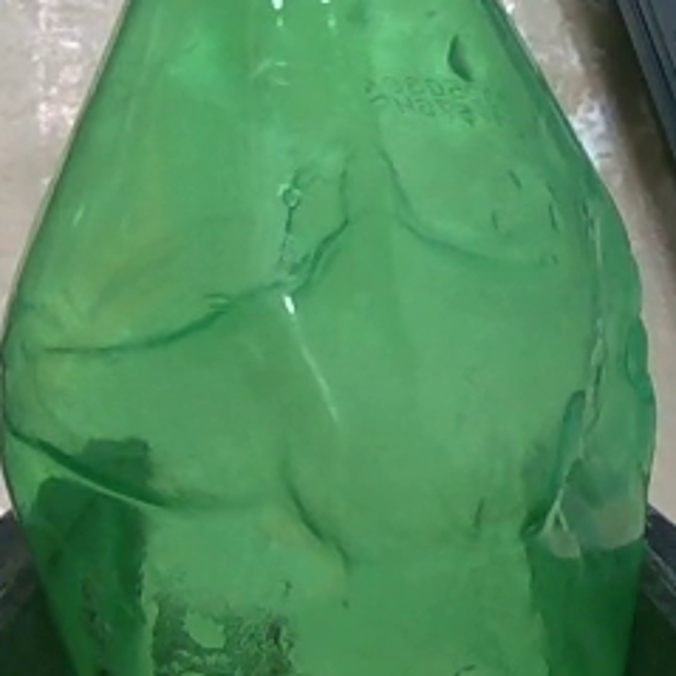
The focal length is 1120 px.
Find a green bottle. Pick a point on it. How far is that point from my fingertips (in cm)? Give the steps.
Where the fingertips would meet: pixel (345, 471), depth ≈ 14.9 cm
Green bottle: pixel (329, 403), depth ≈ 7.8 cm
Forward = object depth − fingertip depth = 7.8 − 14.9 = -7.1 cm
Right of the fingertips ≈ 0.0 cm
Down from the fingertips ≈ -1.3 cm
Total distance = √(forward² + right² + down²) = √((-7.1)² + 0.0² + (-1.3)²) = 7.2 cm
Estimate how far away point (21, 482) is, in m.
0.092
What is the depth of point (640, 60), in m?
0.265
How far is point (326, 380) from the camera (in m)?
0.078
